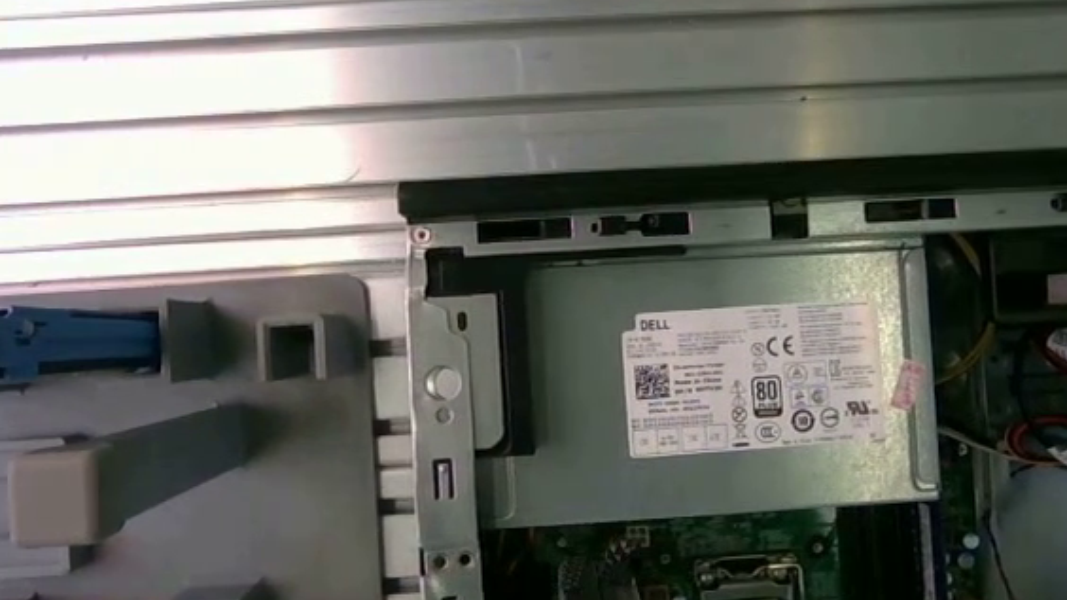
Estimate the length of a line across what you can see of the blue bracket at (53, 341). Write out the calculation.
Actual size ~ 2.2 cm
Edges: (53, 309), (53, 371)
Size in the image = 371 - 309 = 62 px
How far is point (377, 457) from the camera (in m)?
0.374
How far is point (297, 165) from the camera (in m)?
0.378
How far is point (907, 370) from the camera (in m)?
0.222
